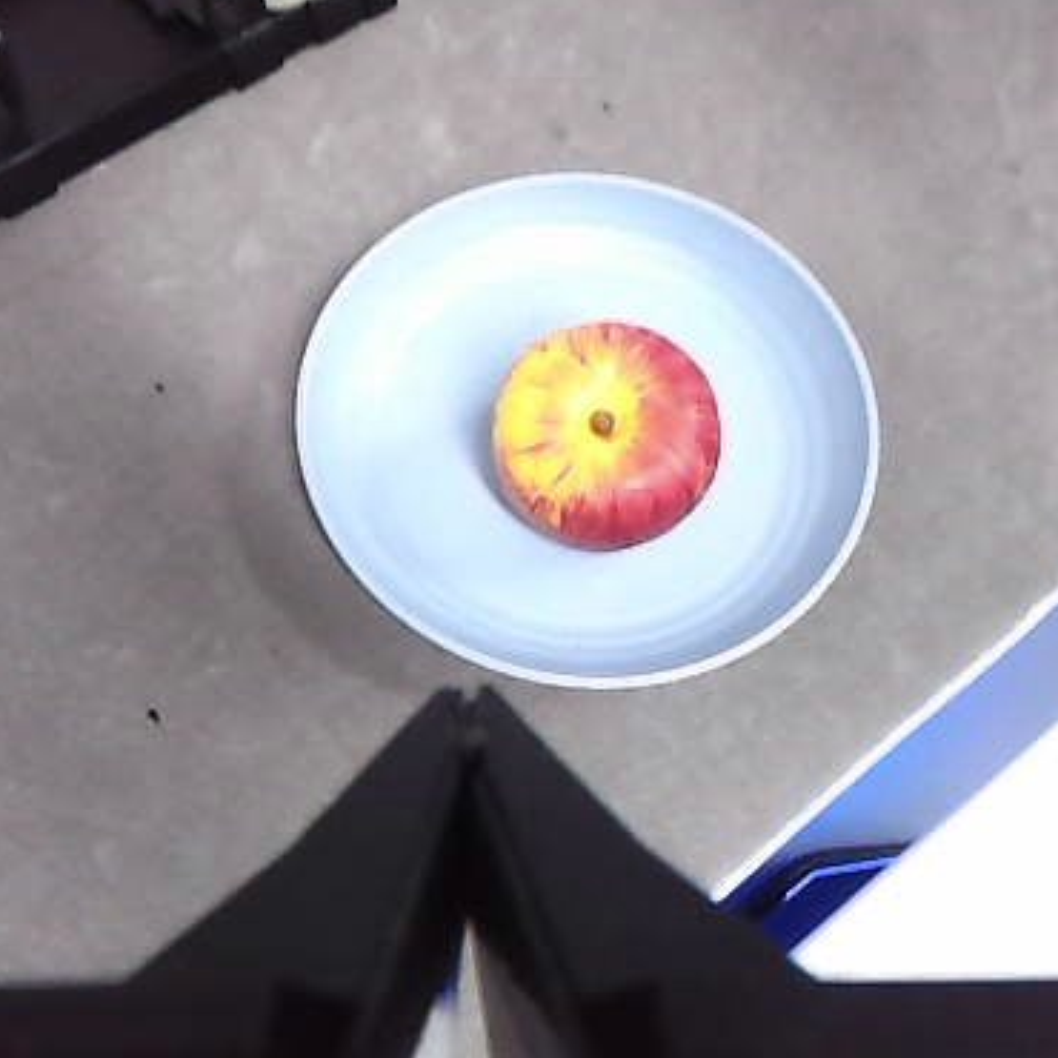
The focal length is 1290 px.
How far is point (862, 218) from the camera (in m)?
0.504
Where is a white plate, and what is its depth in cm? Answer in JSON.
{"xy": [521, 258], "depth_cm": 48.4}
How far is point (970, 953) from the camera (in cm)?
40.1
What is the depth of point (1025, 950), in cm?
40.2
